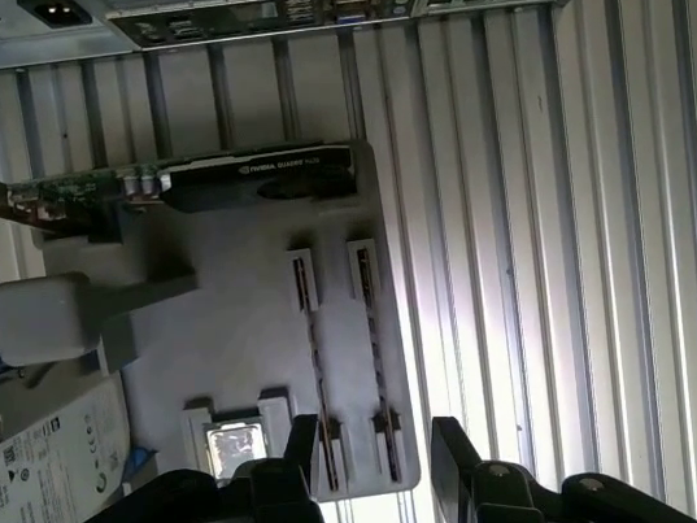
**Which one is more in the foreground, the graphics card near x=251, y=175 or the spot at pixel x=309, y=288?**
The graphics card near x=251, y=175 sits closer.

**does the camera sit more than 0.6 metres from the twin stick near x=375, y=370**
Nope.

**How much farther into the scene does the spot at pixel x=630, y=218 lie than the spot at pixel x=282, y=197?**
The spot at pixel x=630, y=218 sits 0.044 metres further back.

